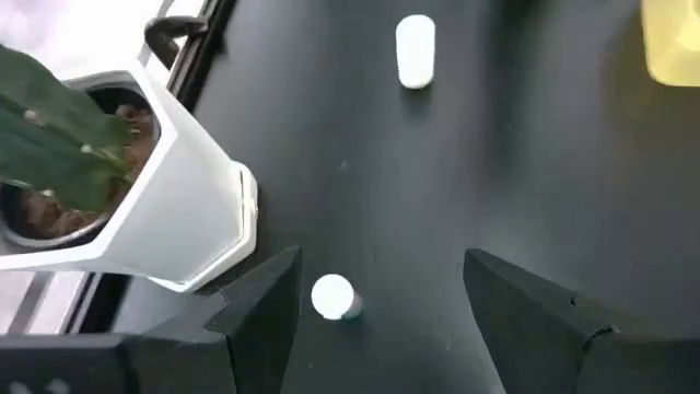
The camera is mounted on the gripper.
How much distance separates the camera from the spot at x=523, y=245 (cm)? 27.0 cm.
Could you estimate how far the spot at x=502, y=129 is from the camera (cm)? 30.8 cm.
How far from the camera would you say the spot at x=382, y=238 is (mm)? 293 mm.
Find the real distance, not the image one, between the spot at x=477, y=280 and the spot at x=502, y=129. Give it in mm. 248 mm.
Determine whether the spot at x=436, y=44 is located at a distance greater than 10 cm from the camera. Yes.
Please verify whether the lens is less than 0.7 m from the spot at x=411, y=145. Yes.
